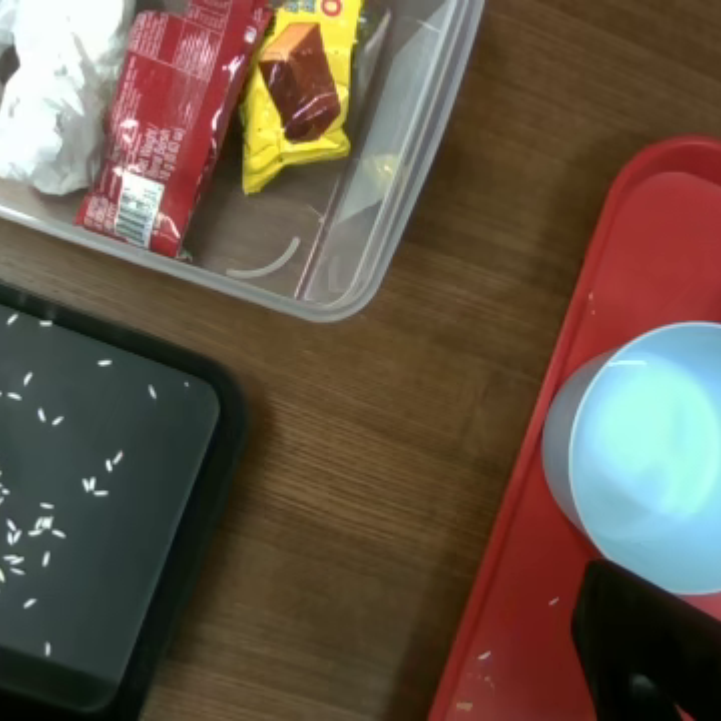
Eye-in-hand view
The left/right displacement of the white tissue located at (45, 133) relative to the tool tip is eight centimetres left.
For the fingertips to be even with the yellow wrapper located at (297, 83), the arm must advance twenty-two centimetres.
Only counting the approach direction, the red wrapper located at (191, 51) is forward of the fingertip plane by twenty-one centimetres.
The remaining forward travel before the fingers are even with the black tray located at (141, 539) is sixteen centimetres.
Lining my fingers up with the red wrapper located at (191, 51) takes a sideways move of three centimetres left.
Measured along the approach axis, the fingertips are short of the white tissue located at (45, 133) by nineteen centimetres.
